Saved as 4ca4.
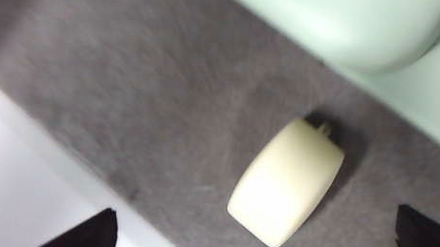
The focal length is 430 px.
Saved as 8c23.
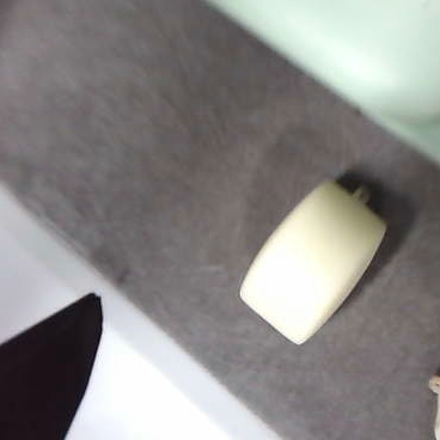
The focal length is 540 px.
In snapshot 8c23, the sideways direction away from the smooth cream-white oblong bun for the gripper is left.
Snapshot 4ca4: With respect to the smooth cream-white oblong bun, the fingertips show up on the left side of the frame.
